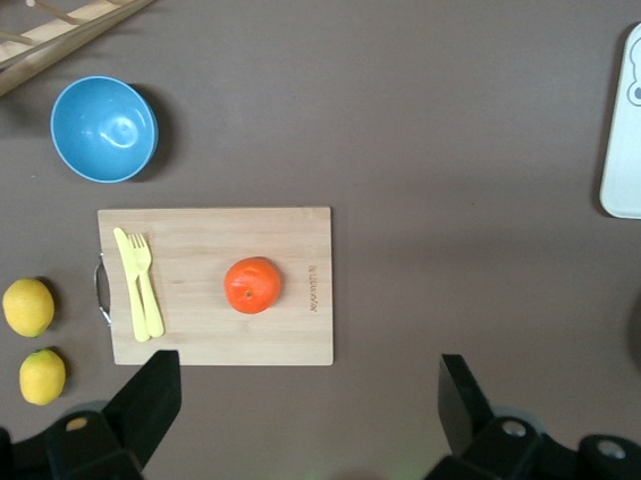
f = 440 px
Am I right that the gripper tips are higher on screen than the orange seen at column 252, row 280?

No.

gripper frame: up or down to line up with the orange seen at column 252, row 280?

The gripper should go down.

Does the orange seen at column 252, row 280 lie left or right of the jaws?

That's left.

